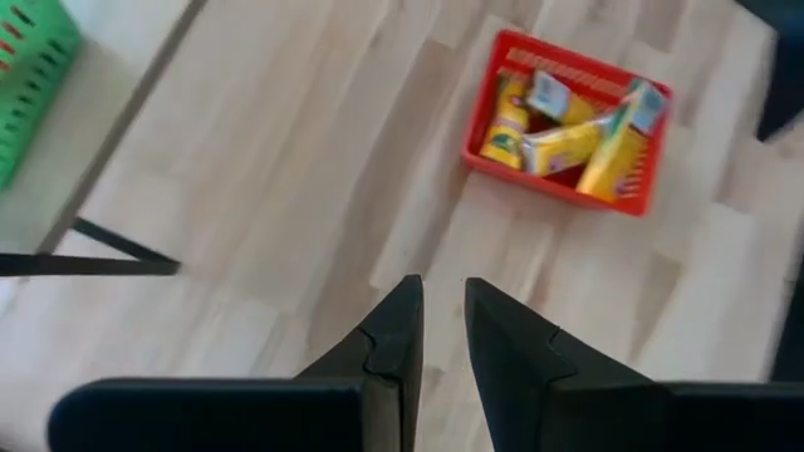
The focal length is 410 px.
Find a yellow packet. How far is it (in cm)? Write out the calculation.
Position in the image: (504, 138)
Endpoints: (495, 116), (527, 126)
Size in pixels = √((527 - 495)² + (126 - 116)²) = 34 px
True size ≈ 2.8 cm
Distance from the camera = focal length × true size / size in pixels = 410 × 2.8 / 34 = 33.8 cm
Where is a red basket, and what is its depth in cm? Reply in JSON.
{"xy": [523, 54], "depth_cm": 33.2}
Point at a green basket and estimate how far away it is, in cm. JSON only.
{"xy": [40, 35], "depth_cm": 17.3}
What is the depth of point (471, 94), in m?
0.369
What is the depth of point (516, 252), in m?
0.357
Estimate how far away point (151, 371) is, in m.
0.315
